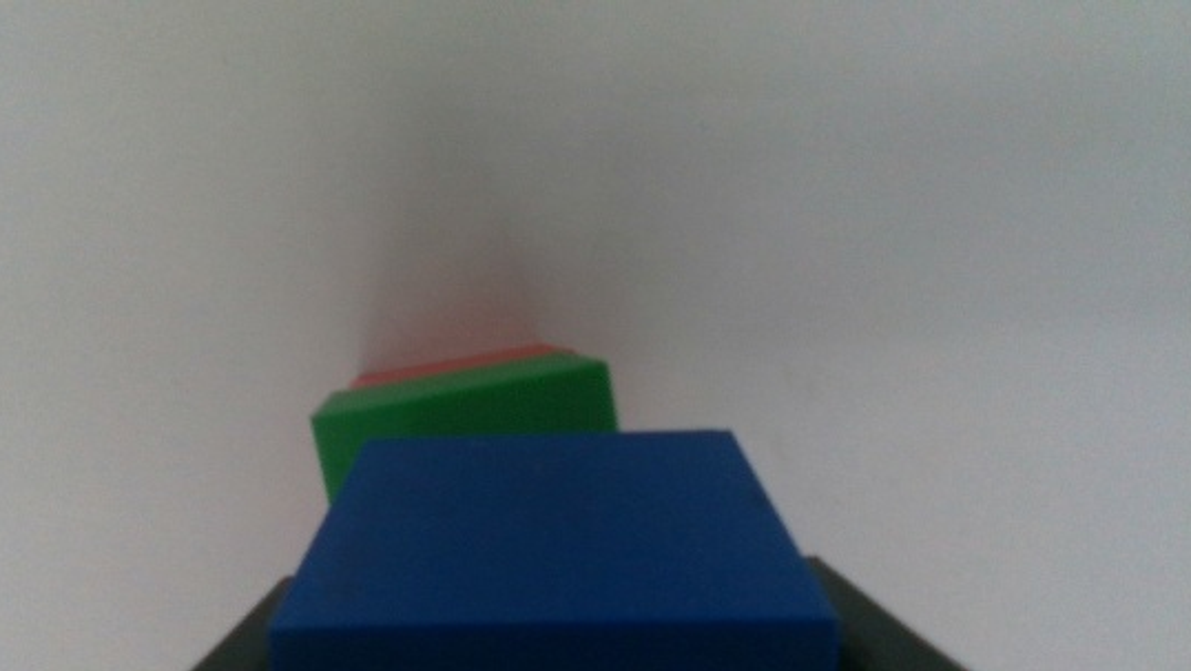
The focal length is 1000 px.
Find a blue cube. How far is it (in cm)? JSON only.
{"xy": [556, 627], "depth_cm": 9.4}
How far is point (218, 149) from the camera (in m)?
0.251
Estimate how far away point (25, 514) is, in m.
0.253
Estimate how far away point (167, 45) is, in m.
0.248
